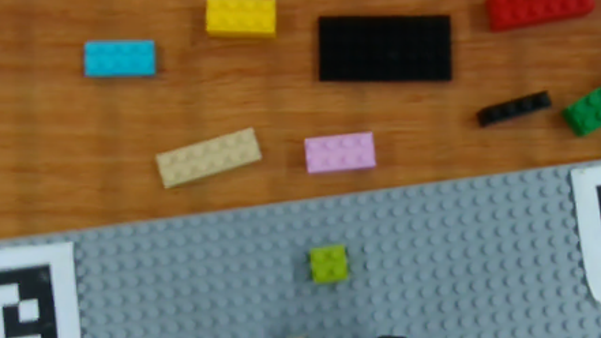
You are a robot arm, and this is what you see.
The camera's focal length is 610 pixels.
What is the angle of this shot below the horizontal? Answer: approx. 83 degrees
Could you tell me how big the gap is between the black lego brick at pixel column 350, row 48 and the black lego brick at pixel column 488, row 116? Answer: approx. 2.1 cm
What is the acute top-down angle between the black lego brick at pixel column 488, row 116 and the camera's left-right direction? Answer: approx. 15 degrees
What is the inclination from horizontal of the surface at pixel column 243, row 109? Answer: approx. 0 degrees
